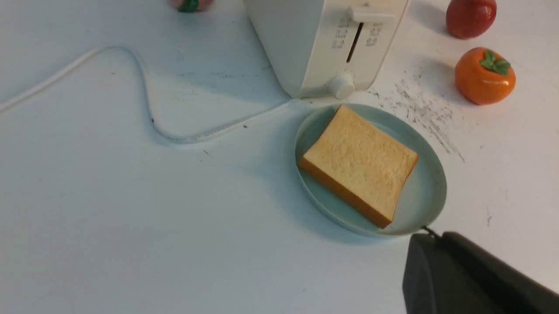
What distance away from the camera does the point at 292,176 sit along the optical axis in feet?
1.46

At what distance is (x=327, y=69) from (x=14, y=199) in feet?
1.13

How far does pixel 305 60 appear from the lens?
17.51 inches

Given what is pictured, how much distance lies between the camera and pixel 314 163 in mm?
423

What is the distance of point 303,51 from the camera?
17.46 inches

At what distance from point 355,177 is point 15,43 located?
1.396 feet

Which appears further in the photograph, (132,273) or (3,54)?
(3,54)

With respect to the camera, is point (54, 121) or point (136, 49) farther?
point (136, 49)

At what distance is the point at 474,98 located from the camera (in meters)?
0.59

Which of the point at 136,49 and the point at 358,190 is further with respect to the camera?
the point at 136,49

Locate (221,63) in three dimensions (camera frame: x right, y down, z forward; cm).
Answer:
(-8.1, -13.2, 52.8)

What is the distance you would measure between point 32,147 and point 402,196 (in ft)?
1.31

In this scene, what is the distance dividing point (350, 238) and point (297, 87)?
19.0 centimetres

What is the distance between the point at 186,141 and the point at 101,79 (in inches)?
5.16

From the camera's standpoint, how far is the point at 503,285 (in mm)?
90

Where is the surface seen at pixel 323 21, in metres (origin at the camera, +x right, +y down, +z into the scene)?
(0.042, -0.144, 0.404)

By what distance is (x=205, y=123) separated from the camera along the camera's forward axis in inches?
18.15

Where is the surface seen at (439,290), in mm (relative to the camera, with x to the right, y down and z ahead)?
(35, 29, 88)

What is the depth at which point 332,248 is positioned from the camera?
40.5cm

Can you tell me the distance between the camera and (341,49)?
0.44 metres

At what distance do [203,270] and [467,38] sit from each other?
0.62 meters

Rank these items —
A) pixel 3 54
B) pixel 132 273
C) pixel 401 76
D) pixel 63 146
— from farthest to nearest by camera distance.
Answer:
pixel 401 76
pixel 3 54
pixel 63 146
pixel 132 273

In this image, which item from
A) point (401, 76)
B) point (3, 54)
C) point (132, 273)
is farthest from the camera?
point (401, 76)
